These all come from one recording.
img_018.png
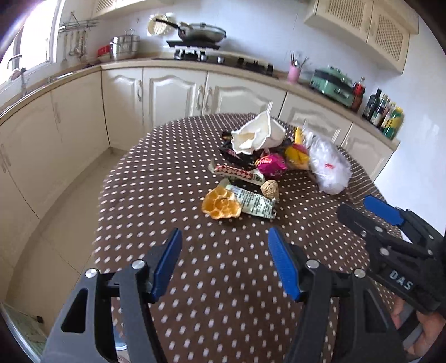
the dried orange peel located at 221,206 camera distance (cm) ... 19
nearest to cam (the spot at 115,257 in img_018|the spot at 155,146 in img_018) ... spot at 115,257 in img_018
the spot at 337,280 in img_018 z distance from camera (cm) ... 6
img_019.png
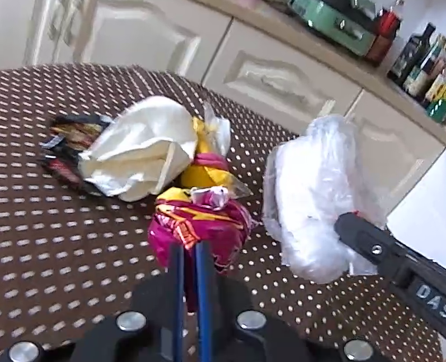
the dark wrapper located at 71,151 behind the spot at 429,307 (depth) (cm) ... 11
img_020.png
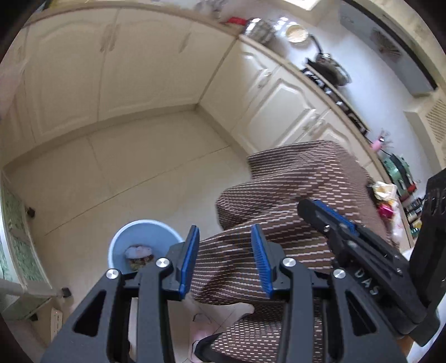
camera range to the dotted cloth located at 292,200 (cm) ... 28
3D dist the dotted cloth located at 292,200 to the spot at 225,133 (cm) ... 115
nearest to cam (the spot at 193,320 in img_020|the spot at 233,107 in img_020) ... spot at 193,320 in img_020
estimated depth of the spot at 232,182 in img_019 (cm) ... 27
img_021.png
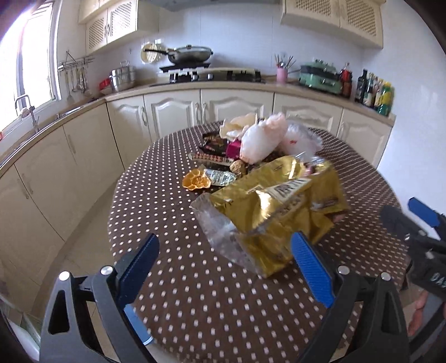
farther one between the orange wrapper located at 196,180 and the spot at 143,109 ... spot at 143,109
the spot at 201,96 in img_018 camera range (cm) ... 83
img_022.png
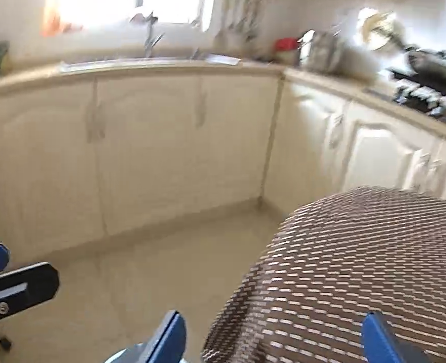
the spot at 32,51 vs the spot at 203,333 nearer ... spot at 203,333
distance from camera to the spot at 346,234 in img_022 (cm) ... 34
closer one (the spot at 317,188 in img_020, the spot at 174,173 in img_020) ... spot at 317,188 in img_020
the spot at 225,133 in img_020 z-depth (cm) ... 134
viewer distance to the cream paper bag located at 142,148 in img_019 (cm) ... 23
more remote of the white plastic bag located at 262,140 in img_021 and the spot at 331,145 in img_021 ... spot at 331,145 in img_021
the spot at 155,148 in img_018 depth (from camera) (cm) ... 25
